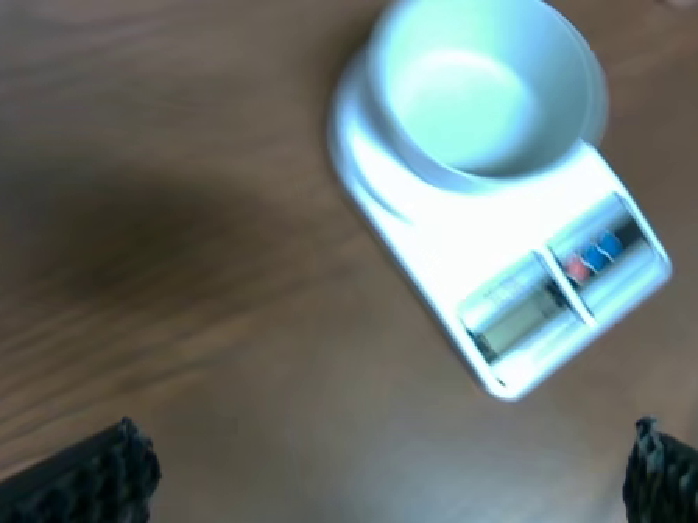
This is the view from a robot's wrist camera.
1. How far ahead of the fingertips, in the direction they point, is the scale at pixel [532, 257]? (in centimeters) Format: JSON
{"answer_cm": 21.2}
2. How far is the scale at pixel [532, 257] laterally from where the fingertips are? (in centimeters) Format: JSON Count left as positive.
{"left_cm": -8.4}
